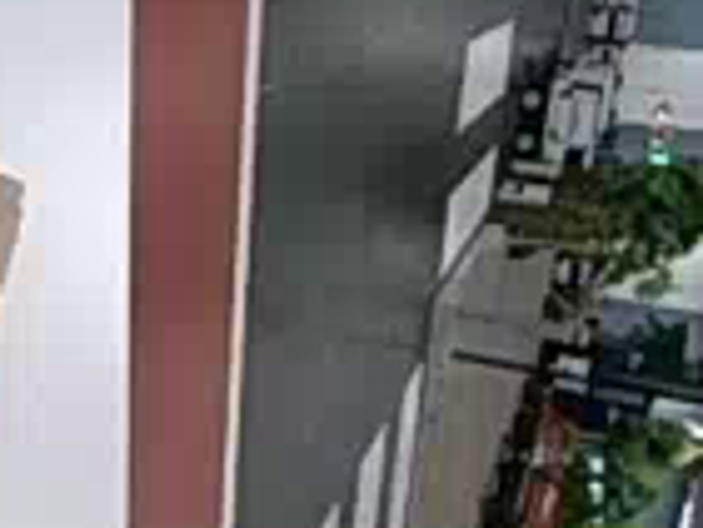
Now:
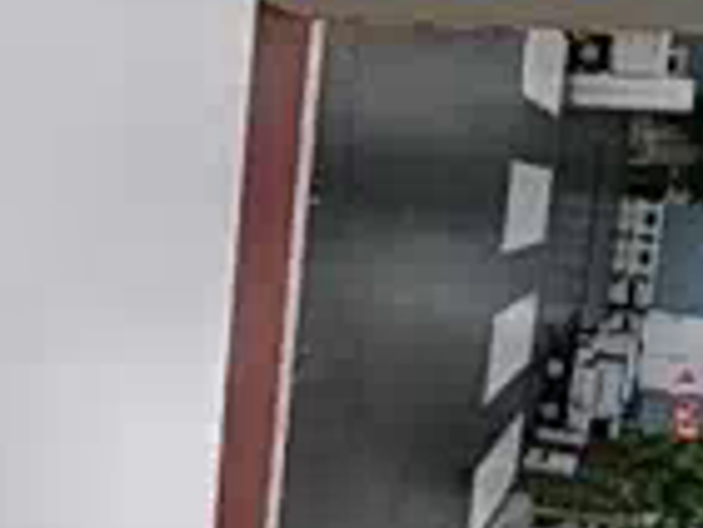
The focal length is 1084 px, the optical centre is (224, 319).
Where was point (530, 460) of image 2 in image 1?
[505, 193]
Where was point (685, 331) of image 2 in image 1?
[664, 63]
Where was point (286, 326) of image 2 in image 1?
[250, 40]
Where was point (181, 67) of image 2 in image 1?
out of view
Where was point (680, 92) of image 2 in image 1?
out of view
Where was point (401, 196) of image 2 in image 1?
out of view
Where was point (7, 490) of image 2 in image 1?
out of view
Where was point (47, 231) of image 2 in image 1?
out of view
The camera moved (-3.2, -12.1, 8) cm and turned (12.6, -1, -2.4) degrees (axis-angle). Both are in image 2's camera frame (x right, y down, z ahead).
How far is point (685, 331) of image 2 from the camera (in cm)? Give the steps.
Same point in image 1: (664, 63)
Lens distortion: small
With the camera's turn undone = (664, 63) rotated by (-12.6, 1, 2.4) degrees = (680, 324)
Parallax in y = 324 − 331 = -7 px, too small to triangulate
Estimated depth ≈ 1326.5 cm
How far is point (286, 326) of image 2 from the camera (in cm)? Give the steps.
Same point in image 1: (250, 40)
Lens distortion: small
With the camera's turn undone = (250, 40) rotated by (-12.6, 1, 2.4) degrees = (274, 286)
Parallax in y = 286 − 326 = -40 px
Pixels from centre = 286 − 319 = -33 px
Depth = (focal length × move down − pixels from centre × move ahead) / parallax = (1084 × (-12.1) − (-33) × 8) / (-40) = (-13116.4 − (-264)) / (-40) = -12852.4 / (-40) = 321.3 cm
